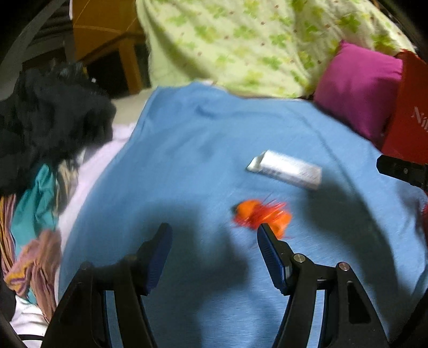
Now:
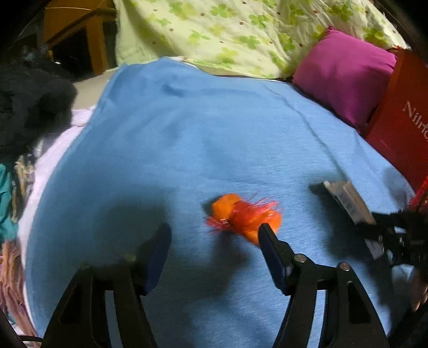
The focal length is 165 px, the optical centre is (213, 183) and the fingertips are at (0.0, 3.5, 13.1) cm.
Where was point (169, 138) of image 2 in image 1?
[203, 155]
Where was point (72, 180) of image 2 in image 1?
[116, 186]
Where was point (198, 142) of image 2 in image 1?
[228, 158]
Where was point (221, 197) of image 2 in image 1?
[245, 201]
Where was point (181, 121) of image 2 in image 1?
[213, 140]
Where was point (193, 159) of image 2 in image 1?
[224, 172]
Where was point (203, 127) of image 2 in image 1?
[232, 145]
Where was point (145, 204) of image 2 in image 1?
[183, 206]
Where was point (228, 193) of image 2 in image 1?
[251, 199]
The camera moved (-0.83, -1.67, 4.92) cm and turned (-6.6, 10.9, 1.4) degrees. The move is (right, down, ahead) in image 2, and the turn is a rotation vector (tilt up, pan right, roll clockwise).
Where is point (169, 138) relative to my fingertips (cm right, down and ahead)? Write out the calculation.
Match in image 1: (203, 155)
Lens distortion: small
Corrected for the turn = (203, 155) rotated by (6.6, -10.9, -1.4) degrees = (169, 134)
Disparity in y = 134 − 138 = -4 px, too small to triangulate
Depth ≈ 26.0 cm
Right of the camera ≈ -7.4 cm
Down from the camera ≈ -7.5 cm
Offset = (right, down, depth) − fingertips = (-7.4, -7.5, 26.0) − (0.0, 3.5, 13.1) = (-7.4, -11.0, 12.9) cm
Between the fingers? no
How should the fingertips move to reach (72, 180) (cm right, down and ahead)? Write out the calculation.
Match in image 1: (116, 186)
Lens distortion: too large to triangulate
Depth ≈ 20.2 cm
Right of the camera ≈ -23.8 cm
Down from the camera ≈ -0.6 cm
Offset = (right, down, depth) − fingertips = (-23.8, -0.6, 20.2) − (0.0, 3.5, 13.1) = (-23.8, -4.1, 7.1) cm
Between the fingers? no
